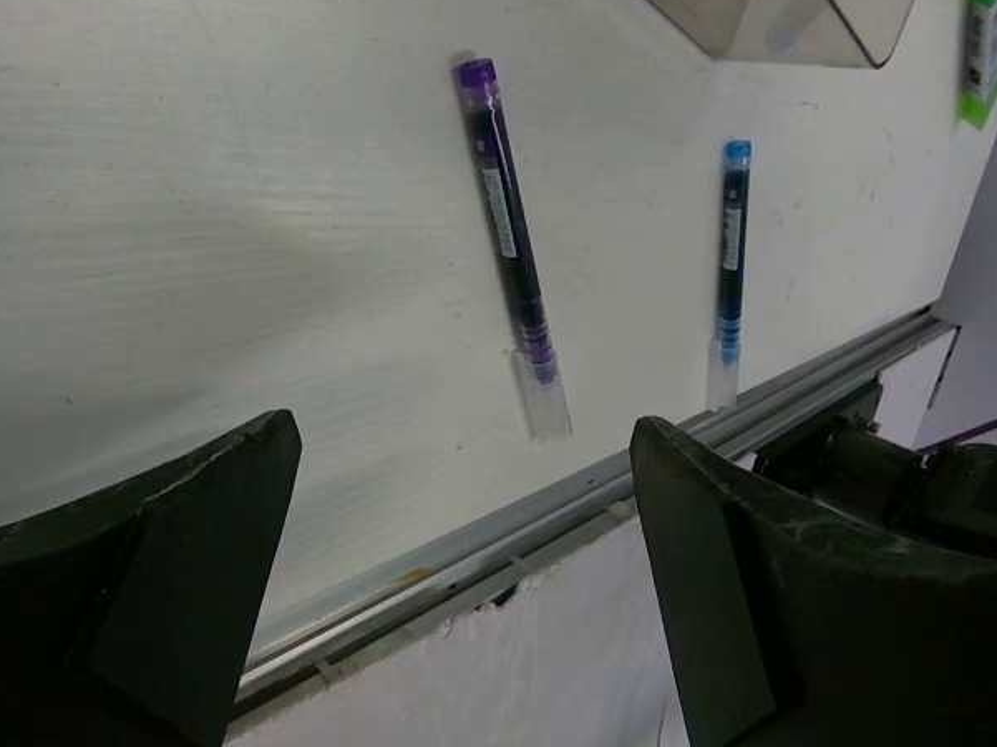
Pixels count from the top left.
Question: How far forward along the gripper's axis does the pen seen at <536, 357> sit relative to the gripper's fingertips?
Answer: 6.7 centimetres

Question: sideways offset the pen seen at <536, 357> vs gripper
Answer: 2.3 centimetres right

